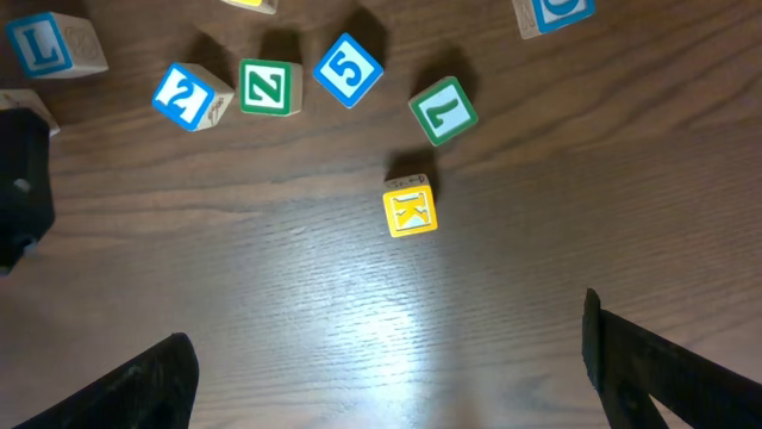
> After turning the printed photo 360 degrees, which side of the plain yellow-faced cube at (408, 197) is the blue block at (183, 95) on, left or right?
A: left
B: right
A
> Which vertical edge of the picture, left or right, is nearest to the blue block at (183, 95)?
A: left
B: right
A
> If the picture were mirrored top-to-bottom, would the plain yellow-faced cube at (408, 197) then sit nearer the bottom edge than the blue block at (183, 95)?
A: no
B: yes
A
